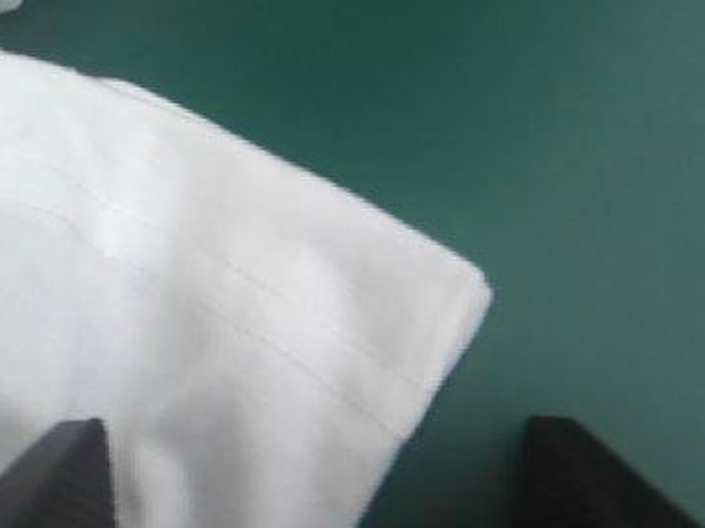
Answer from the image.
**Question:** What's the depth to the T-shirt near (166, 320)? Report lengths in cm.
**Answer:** 13.0 cm.

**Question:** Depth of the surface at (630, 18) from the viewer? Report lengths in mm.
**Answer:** 145 mm.

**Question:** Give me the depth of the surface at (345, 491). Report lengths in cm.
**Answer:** 12.5 cm.

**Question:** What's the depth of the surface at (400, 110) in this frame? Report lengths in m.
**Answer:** 0.145 m.

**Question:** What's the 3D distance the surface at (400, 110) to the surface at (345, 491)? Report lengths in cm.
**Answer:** 5.7 cm.

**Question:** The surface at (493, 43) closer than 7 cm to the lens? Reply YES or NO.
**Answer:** NO.

